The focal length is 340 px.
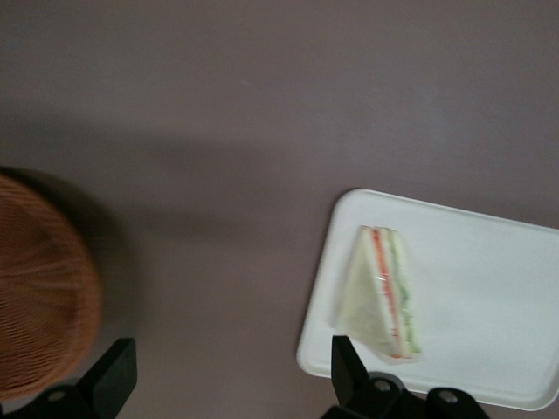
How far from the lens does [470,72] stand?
375 mm

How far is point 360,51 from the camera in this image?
0.369 meters

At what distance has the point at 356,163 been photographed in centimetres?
39.5

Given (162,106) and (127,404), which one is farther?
(127,404)

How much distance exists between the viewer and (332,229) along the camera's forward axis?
0.412 meters

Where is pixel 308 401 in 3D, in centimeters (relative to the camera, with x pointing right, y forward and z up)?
(3.7, 47.1, -26.1)

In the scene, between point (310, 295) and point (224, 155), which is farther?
point (310, 295)

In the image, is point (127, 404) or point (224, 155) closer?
point (224, 155)

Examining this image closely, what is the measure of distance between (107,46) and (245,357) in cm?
40.9

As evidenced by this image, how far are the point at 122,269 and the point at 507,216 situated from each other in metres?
0.479

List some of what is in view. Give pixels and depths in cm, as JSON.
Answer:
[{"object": "cream rectangular tray", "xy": [489, 287], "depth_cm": 43.3}]

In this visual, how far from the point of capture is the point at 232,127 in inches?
15.16

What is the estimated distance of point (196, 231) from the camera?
412mm

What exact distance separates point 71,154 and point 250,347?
325 mm

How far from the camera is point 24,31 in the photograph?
360 millimetres

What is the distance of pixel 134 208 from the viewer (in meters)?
0.404

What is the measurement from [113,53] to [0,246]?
0.261 m

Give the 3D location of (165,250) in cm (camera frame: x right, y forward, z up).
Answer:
(-14.4, 41.7, -4.5)
